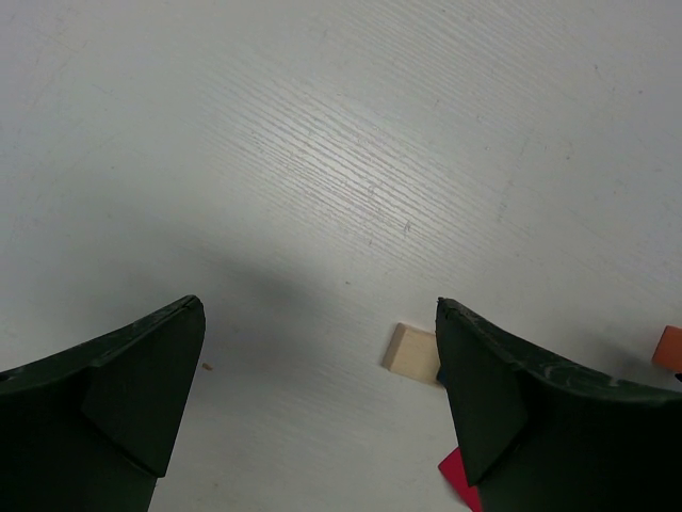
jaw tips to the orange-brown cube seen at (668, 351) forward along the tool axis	0.06 m.
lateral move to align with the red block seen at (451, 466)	0.09 m right.
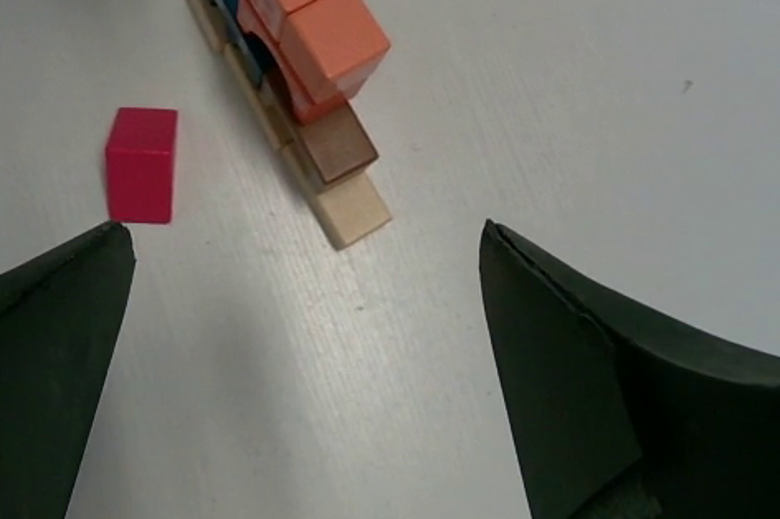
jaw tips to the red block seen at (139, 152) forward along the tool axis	0.11 m.
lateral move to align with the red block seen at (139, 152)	0.08 m left.
